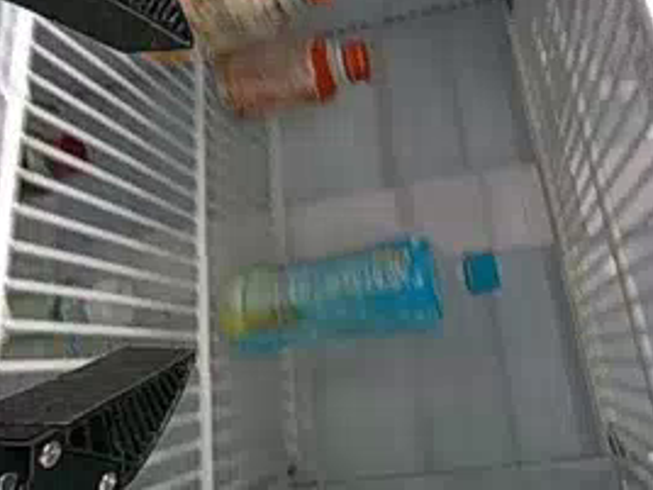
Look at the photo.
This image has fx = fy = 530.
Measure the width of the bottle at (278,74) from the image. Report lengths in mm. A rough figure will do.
The bottle at (278,74): about 50 mm.
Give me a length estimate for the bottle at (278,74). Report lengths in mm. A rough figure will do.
Roughly 128 mm at its longest.
